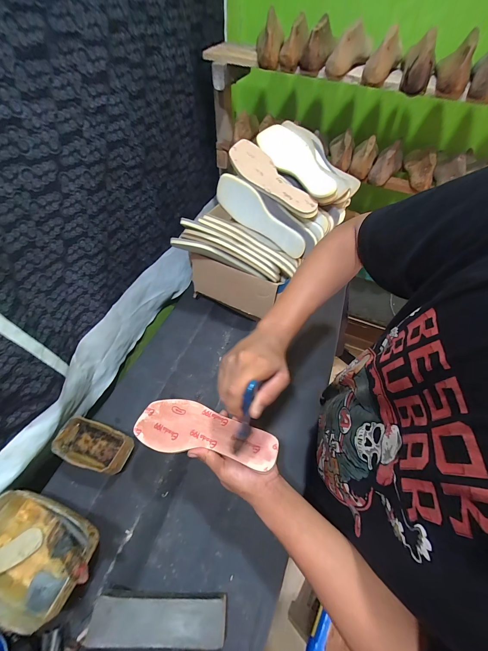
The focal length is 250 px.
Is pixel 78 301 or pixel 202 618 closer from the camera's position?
pixel 202 618

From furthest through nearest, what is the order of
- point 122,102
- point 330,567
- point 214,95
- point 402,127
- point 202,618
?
point 402,127 > point 214,95 > point 122,102 > point 202,618 > point 330,567

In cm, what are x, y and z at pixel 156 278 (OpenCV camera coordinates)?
(-32.8, -17.5, 93.9)

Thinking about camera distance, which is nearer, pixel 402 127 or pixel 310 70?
pixel 310 70

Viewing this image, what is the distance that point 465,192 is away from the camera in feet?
0.81

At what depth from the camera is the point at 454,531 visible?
174 mm

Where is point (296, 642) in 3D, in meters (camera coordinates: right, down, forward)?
(0.201, 1.214, 0.962)

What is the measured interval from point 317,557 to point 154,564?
297mm

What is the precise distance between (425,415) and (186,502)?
1.465ft

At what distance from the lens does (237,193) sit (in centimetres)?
55.4

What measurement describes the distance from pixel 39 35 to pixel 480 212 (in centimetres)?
66.5

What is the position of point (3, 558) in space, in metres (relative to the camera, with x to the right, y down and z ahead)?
(-0.385, 0.372, 0.401)

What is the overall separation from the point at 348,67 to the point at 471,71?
262 millimetres

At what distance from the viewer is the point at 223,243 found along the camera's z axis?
53.4 centimetres

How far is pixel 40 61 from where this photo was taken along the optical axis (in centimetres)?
41.0

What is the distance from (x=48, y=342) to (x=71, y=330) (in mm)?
81

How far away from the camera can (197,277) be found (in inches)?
25.92

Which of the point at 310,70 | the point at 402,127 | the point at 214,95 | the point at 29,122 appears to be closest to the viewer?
the point at 29,122

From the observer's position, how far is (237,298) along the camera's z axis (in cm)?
64.1

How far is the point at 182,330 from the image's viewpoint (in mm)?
696

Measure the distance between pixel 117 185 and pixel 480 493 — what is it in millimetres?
810

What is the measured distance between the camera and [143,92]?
0.58 m

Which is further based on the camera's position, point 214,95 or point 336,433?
point 214,95
